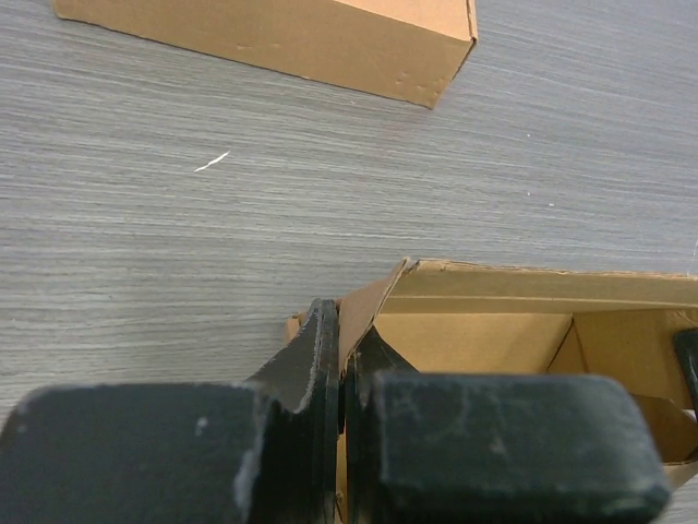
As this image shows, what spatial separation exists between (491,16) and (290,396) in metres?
0.432

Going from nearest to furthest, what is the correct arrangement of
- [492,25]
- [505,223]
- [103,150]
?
[103,150] → [505,223] → [492,25]

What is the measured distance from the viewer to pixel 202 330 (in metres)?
0.228

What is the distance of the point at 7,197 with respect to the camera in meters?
0.221

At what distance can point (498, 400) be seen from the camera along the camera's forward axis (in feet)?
0.109

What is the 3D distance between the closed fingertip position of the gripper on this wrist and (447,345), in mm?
116

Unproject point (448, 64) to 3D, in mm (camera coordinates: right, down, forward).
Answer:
(69, -138, 296)

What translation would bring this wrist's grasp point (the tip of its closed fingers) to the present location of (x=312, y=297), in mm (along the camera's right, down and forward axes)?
(-19, 1, 104)

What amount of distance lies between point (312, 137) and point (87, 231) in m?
0.148

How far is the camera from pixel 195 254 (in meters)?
0.241

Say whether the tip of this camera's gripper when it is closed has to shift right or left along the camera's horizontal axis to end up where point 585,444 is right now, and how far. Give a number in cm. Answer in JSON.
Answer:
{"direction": "right", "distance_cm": 2.1}

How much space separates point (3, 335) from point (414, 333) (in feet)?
0.668

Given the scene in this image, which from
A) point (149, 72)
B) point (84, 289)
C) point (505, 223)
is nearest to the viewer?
point (84, 289)

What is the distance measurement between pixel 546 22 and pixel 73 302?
47.1cm

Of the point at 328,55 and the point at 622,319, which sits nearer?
the point at 622,319

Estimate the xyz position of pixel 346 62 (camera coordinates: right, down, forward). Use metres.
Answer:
(-0.003, -0.137, 0.291)

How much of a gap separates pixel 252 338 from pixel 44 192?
5.37 inches

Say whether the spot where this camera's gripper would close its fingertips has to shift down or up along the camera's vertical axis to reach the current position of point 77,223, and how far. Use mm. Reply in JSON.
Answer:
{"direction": "up", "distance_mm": 40}

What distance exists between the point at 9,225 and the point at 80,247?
35 mm

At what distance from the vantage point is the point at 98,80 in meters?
0.258

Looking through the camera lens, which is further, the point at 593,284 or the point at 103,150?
the point at 103,150

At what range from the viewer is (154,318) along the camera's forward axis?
22.3 centimetres

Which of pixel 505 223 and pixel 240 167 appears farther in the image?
pixel 505 223

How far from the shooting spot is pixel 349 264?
0.267 metres

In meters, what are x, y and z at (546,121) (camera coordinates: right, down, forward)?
(0.171, -0.124, 0.370)

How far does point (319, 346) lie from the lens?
10.5 centimetres

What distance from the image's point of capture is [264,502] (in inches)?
1.66
